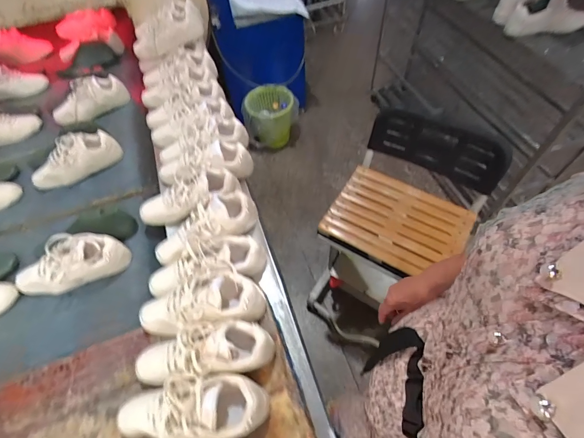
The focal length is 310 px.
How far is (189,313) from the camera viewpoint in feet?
2.00

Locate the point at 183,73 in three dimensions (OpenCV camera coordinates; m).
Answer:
(-0.396, -0.533, 1.152)

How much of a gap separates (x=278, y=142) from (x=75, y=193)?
1.56 metres

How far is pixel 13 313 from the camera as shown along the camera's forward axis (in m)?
0.78

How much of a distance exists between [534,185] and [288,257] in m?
1.18

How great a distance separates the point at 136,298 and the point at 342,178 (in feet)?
5.12

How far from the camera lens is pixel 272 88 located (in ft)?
7.47

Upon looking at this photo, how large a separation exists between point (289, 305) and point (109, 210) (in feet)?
1.74

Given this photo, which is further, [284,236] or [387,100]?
[387,100]

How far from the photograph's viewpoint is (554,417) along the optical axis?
0.16m

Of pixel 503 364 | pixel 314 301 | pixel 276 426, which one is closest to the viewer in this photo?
pixel 503 364

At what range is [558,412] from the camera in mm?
158

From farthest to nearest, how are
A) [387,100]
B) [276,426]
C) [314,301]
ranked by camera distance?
[387,100], [314,301], [276,426]

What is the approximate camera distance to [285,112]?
6.861ft

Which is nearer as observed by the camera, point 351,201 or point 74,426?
point 74,426

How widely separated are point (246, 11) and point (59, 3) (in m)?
0.98

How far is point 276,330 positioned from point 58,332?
508 millimetres

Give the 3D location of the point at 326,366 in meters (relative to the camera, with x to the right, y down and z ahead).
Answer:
(0.145, 0.626, 1.332)

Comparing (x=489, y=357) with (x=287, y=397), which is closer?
(x=489, y=357)

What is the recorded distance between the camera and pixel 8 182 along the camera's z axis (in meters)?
1.02

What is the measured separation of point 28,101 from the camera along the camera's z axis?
1.40 metres

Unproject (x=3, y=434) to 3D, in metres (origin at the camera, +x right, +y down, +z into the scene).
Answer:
(-0.552, 0.414, 0.602)

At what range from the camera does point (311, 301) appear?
149.0 centimetres
